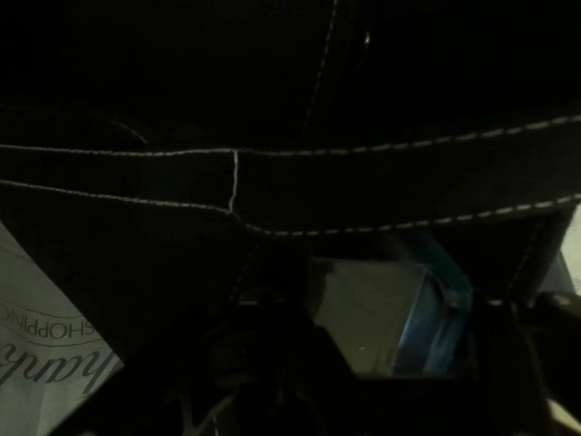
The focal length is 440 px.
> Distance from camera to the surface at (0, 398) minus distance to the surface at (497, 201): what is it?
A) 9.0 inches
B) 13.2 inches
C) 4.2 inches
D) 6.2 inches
D
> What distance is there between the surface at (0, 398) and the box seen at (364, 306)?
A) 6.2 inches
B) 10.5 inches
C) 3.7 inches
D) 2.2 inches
B
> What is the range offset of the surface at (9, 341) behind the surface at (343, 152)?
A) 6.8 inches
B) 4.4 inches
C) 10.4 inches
A
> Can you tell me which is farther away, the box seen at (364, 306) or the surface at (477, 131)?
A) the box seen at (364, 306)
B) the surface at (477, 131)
A
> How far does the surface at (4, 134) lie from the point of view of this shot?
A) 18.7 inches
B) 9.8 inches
B
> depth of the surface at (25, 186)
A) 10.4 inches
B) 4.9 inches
A
